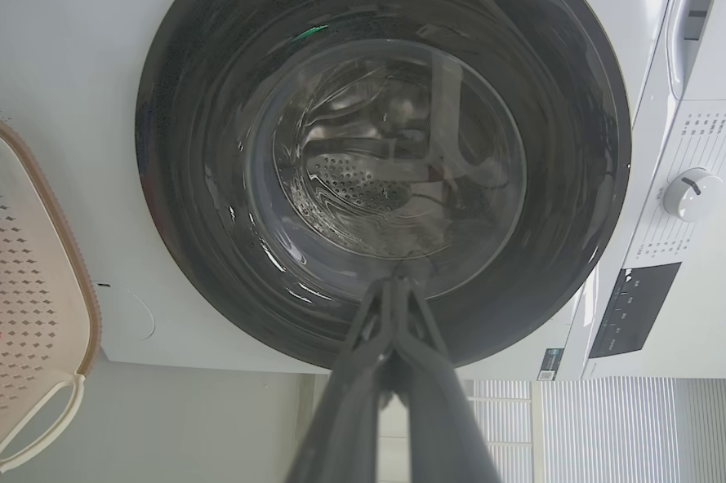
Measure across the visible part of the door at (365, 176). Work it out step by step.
Actual size ≈ 49.1 cm
Endpoints: (140, 176), (627, 176)
Size in pixels = 627 - 140 = 487 px
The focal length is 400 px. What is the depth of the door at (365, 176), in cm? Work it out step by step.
Depth = focal length · actual size / size in pixels = 400 · 49.1 / 487 = 40.3 cm
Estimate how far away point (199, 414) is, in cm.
96.9
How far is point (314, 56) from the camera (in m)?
0.388
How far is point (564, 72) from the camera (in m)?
0.348
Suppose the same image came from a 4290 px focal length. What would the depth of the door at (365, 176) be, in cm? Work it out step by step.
Depth = focal length · actual size / size in pixels = 4290 · 49.1 / 487 = 432.5 cm
